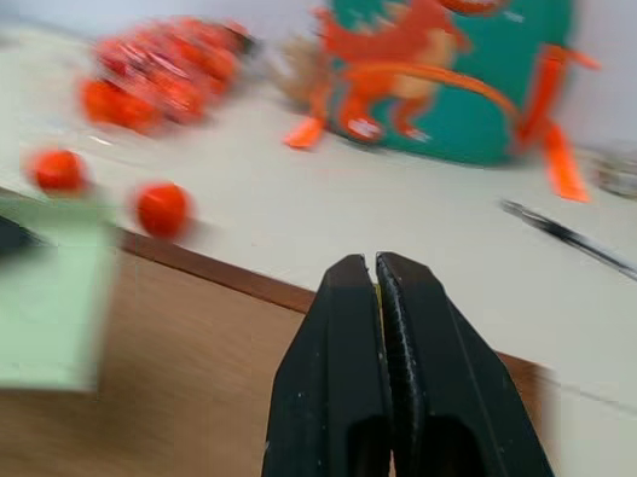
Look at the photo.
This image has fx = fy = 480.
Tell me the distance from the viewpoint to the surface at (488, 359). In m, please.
Depth: 0.069m.
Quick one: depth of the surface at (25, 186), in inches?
It's roughly 14.2in from the lens.
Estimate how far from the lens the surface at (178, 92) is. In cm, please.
Estimated at 48.8cm.
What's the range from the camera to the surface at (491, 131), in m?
About 0.463m from the camera.
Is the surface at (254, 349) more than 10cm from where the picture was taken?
Yes.
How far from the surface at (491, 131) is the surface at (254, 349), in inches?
Close to 13.5in.
